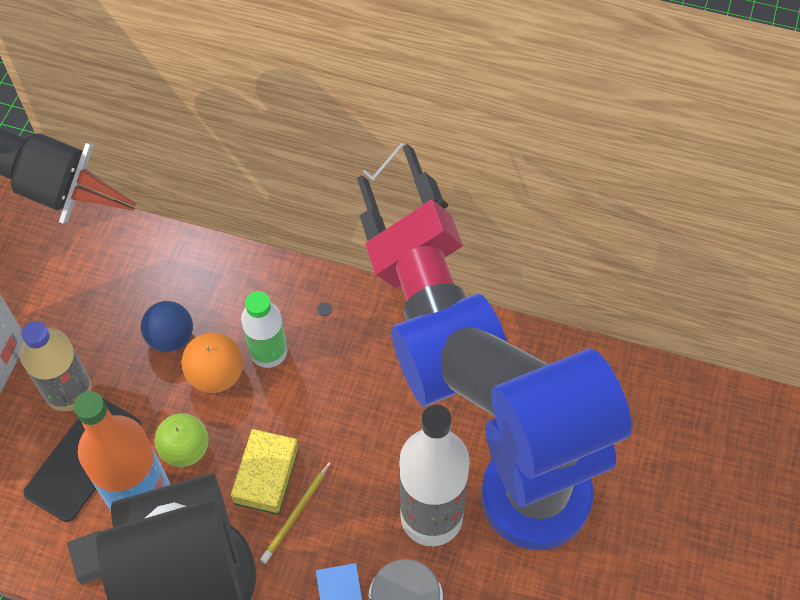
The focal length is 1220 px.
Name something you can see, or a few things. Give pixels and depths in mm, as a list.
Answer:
- pencil (293, 515): 1480 mm
- sponge (265, 471): 1481 mm

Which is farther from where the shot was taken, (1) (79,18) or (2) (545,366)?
(1) (79,18)

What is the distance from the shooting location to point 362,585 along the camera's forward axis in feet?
4.744

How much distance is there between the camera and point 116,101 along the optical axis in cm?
194.8

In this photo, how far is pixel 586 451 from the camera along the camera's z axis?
1237mm

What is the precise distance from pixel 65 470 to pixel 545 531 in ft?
1.949

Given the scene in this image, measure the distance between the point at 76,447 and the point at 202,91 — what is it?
606 mm

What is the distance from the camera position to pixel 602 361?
1238mm

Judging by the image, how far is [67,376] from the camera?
1.489 m

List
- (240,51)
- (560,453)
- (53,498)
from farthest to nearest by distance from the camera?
(240,51)
(53,498)
(560,453)

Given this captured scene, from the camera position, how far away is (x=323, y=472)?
150.7 centimetres

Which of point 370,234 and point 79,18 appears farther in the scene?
point 79,18

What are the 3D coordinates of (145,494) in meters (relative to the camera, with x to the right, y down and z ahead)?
(-0.270, 0.206, 1.290)

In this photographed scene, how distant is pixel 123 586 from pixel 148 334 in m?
0.510

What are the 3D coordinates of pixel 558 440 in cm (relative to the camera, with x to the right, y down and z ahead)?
(15.8, 14.0, 121.2)

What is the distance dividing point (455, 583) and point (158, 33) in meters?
0.888

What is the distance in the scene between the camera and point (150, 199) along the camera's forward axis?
2.195 meters

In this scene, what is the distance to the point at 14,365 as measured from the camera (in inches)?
62.47
